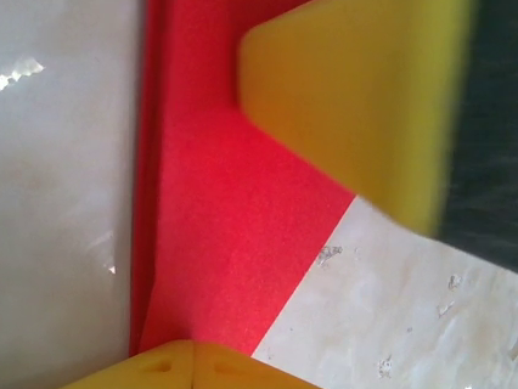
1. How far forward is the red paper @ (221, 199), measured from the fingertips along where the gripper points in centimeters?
1.5 cm
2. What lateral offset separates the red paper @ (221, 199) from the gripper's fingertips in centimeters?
0.5 cm to the right
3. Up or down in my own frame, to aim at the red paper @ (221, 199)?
up
